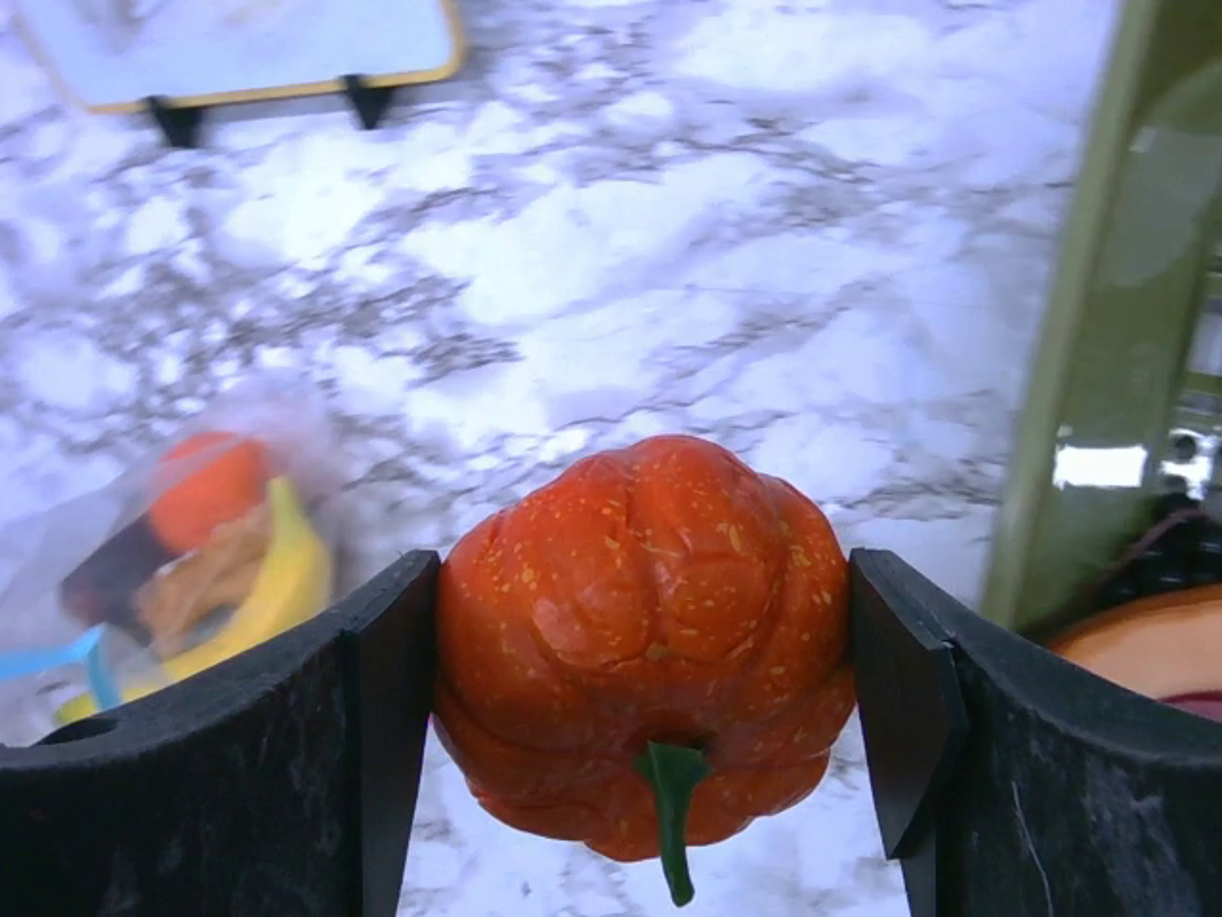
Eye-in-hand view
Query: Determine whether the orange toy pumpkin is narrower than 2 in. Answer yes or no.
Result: No
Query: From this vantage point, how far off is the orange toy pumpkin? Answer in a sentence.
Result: The distance from the camera to the orange toy pumpkin comes out to 4.5 in.
